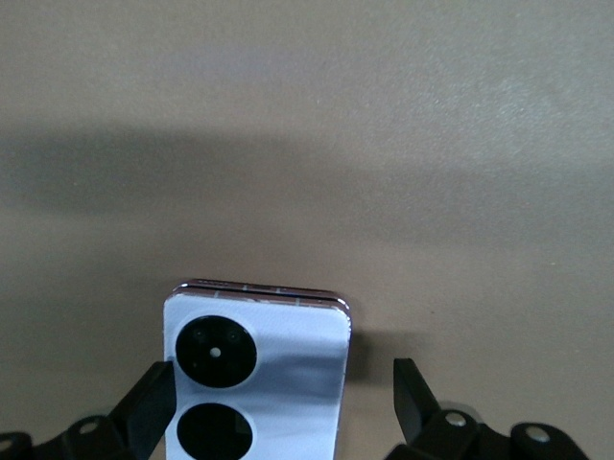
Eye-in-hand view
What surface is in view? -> A plain, smooth beige-grey surface
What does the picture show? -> A pale phone with two large round black camera lenses sits between two black gripper fingers on a plain beige-grey surface.
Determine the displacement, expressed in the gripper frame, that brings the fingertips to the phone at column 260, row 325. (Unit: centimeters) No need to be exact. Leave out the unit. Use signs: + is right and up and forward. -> -1, +3, -2
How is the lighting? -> The lighting is dim, with soft shadows across the surface.
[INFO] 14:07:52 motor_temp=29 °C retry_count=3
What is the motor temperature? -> The motor temperature is 29 °C.
